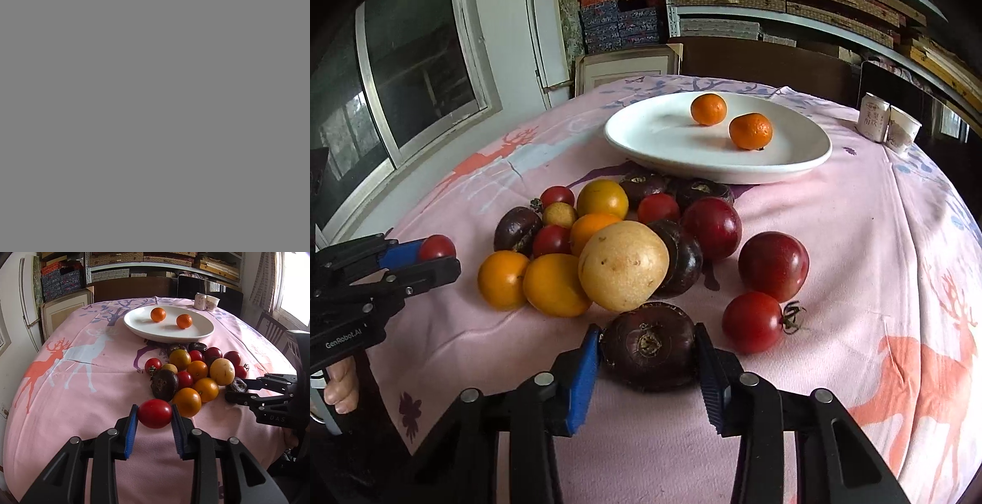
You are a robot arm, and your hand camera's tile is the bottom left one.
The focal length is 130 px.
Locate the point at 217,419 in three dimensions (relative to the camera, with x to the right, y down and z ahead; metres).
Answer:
(0.087, 0.058, 0.153)

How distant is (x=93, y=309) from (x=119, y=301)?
156 millimetres

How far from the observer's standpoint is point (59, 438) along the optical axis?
112 mm

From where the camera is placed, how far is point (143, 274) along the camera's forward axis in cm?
99.8

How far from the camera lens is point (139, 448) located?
12.3 cm

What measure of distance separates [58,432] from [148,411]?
0.13 m

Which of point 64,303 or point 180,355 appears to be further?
point 64,303

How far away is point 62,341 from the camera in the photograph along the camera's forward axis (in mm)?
275

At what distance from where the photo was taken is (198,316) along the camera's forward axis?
0.37m

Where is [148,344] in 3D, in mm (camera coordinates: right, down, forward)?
(-14, -75, 278)

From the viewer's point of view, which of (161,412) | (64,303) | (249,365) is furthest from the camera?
(64,303)

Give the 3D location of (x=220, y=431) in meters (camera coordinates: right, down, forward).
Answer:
(0.086, 0.070, 0.139)

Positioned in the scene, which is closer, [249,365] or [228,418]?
[228,418]

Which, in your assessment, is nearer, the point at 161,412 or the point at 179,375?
the point at 161,412

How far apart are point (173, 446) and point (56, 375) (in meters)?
0.23

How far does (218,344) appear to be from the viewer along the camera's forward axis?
30.9 centimetres

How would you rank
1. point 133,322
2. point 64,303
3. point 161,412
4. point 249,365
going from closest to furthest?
1. point 161,412
2. point 249,365
3. point 133,322
4. point 64,303

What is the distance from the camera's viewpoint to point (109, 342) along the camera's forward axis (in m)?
0.28

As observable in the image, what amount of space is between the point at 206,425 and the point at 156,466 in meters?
0.08

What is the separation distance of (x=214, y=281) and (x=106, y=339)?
1581 millimetres

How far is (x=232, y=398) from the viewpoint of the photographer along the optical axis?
161 mm

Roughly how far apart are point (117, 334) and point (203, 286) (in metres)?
1.31

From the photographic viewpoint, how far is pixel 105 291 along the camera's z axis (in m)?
0.98
